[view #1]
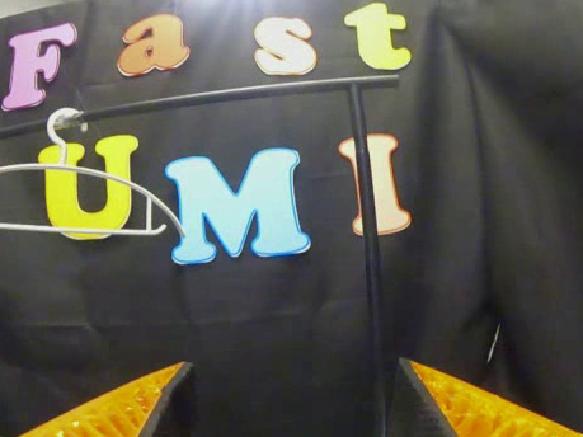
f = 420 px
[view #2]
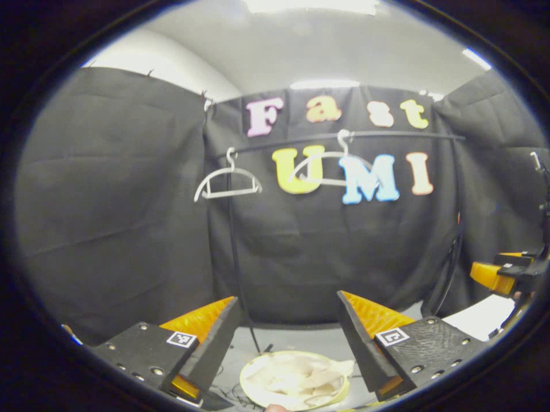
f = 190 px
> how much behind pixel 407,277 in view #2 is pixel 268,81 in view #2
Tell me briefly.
Around 62.5 inches deeper.
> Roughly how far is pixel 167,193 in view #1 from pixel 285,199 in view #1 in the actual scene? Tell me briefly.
I'd say 12.3 inches.
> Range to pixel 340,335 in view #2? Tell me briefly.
Around 39.7 inches.
